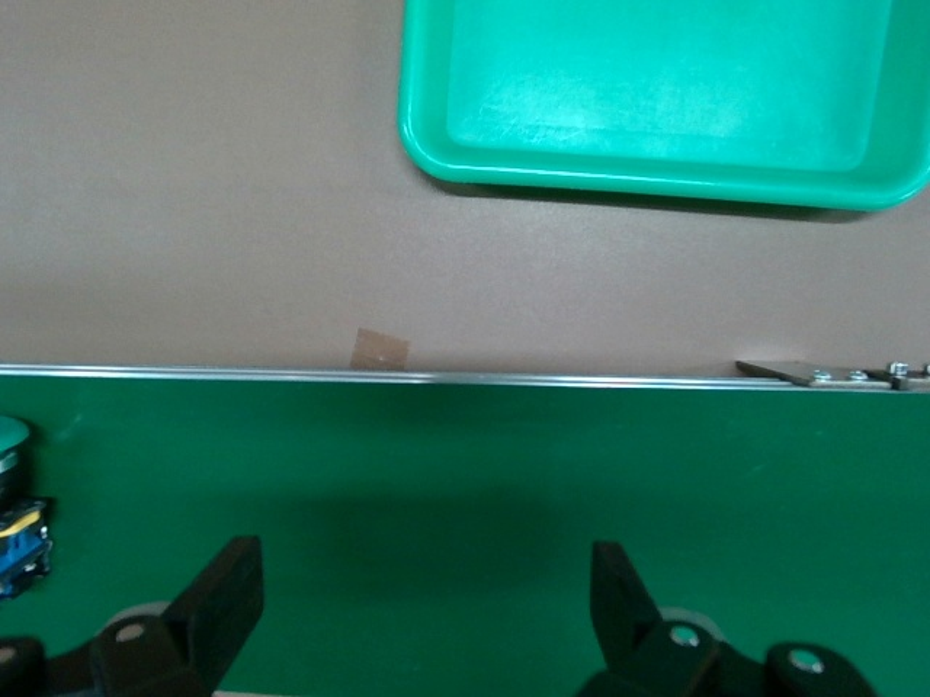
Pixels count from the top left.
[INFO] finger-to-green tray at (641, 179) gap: 7.6 in
